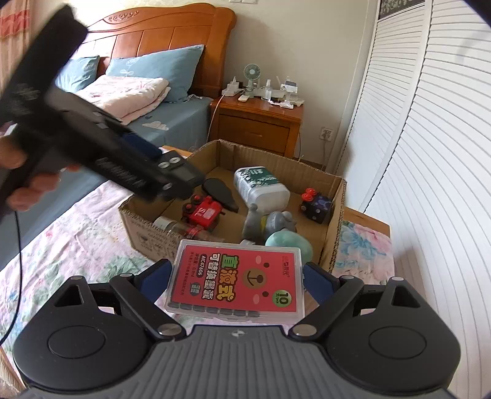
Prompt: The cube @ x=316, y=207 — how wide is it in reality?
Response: 0.052 m

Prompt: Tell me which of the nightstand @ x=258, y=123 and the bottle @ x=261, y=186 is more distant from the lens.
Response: The nightstand

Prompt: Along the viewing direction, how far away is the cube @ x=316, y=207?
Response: 0.343 m

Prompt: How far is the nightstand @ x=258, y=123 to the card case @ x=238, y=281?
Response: 1.073 m

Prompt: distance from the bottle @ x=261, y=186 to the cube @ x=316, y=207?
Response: 0.093 m

